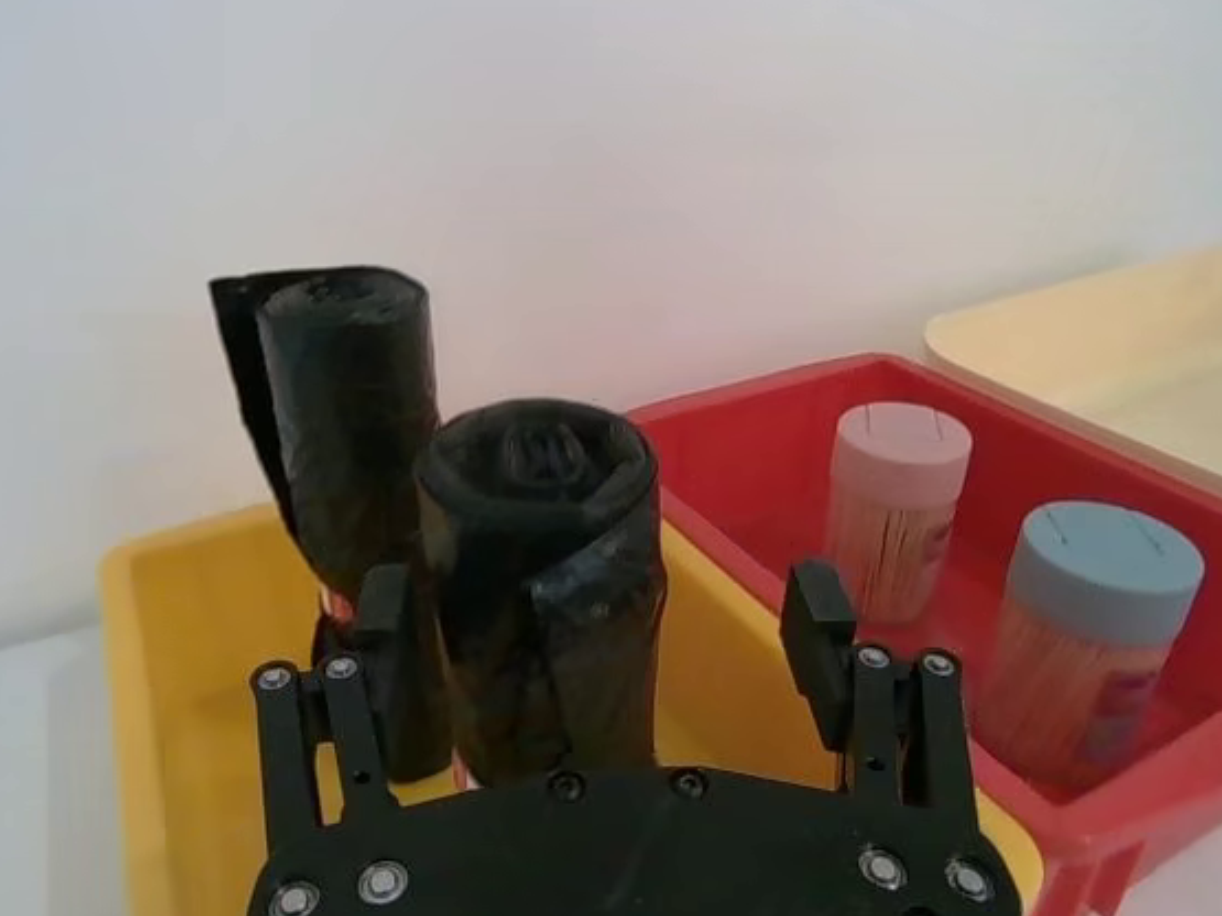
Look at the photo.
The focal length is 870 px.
What length does the pink-capped jar at pixel (x=897, y=452) have, in mm? Digits only.
Answer:
97
How far is the pink-capped jar at pixel (x=897, y=452) away from the yellow bin at pixel (x=208, y=600), in mm? Digits only.
Answer:
279
Width across the pink-capped jar at pixel (x=897, y=452), please. Give it in mm. Digits only.
Answer:
51
Depth of the yellow bin at pixel (x=208, y=600) from the viewer, in mm? Digits only.
Answer:
332
